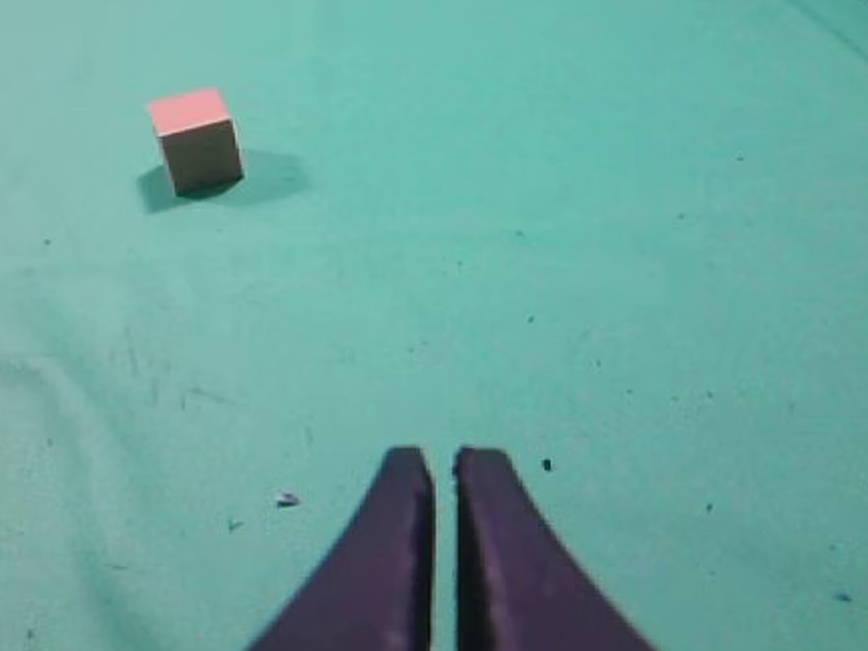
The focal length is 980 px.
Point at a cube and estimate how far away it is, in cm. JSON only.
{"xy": [193, 125], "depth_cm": 38.2}
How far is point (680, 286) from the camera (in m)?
0.33
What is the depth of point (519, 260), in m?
0.35
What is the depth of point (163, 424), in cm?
30.0
